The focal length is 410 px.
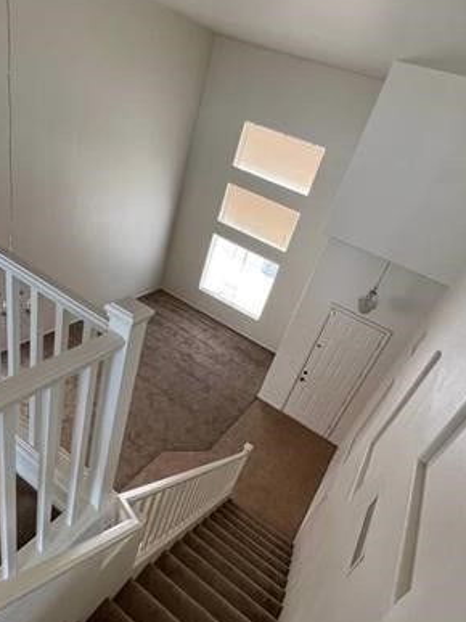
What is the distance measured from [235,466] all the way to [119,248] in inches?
166

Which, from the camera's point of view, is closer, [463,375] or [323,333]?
[463,375]

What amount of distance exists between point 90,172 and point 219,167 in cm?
232

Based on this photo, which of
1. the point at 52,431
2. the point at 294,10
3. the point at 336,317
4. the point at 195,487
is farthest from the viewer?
the point at 336,317

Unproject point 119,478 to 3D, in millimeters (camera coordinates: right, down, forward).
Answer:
(-1281, 1891, 4436)

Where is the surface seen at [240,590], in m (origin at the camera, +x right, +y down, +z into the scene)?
(0.05, 2.00, 2.78)

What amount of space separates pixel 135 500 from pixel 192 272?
6.26m

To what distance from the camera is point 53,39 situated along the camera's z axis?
4.50 meters

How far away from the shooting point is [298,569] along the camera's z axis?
10.3 feet

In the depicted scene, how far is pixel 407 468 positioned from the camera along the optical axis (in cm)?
165

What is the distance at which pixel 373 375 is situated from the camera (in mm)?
5402

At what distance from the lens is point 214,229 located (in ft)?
24.6

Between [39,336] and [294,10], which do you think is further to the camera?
[294,10]

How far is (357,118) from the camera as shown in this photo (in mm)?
5879

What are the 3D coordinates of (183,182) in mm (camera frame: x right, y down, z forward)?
(-899, -2266, 7565)

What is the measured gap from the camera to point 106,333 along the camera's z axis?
139 centimetres

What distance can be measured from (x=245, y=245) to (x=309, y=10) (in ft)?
13.6

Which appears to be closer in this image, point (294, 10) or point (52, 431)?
point (52, 431)

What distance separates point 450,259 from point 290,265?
290cm

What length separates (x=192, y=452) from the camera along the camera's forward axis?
16.8ft

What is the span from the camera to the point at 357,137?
594 cm

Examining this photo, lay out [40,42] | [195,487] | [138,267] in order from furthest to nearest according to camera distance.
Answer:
[138,267]
[40,42]
[195,487]

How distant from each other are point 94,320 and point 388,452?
1726 millimetres
